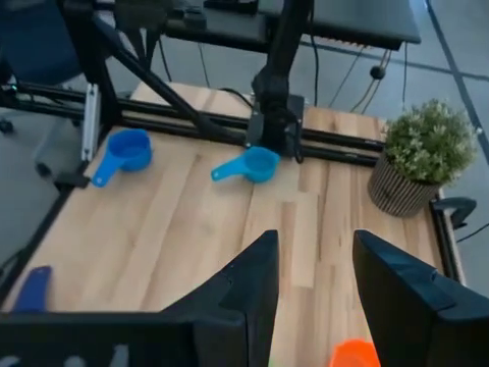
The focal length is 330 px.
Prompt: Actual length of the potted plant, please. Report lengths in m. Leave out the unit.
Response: 0.238

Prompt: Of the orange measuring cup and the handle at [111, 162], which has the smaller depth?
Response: orange measuring cup

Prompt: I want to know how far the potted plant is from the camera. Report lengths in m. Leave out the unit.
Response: 0.557

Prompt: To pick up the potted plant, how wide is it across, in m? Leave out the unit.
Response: 0.151

